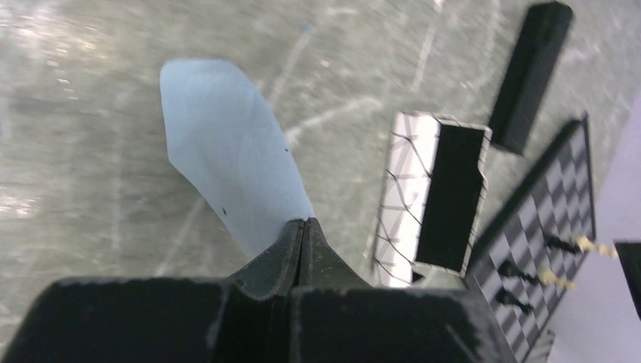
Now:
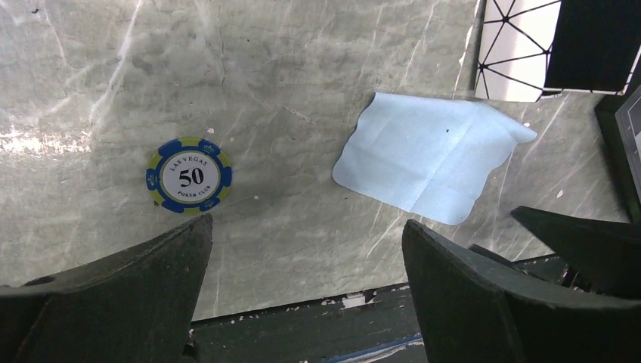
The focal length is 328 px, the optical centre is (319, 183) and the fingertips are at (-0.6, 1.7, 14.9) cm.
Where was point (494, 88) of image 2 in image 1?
[383, 277]
